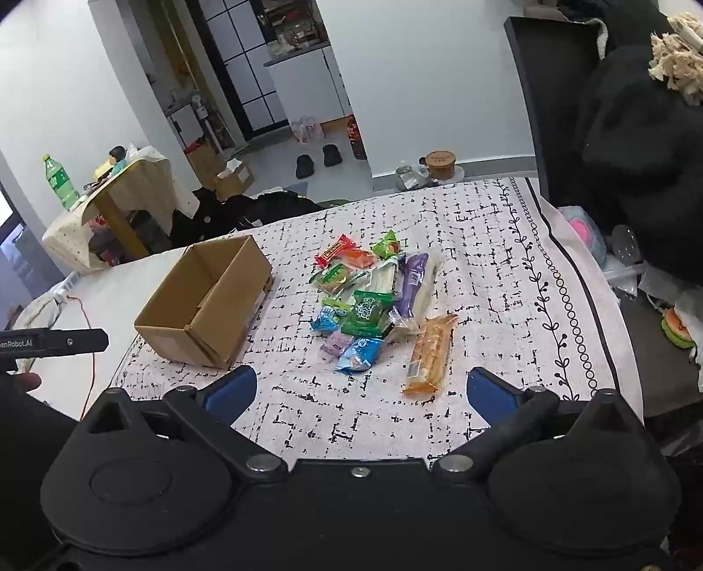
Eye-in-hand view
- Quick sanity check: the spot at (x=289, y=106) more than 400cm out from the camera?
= no
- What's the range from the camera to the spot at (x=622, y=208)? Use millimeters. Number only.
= 309
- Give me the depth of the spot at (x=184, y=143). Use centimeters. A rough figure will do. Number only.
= 246
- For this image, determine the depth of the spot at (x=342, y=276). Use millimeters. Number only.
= 493
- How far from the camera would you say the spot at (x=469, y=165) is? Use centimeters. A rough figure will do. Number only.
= 147
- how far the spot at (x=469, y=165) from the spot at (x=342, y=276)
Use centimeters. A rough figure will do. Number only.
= 127
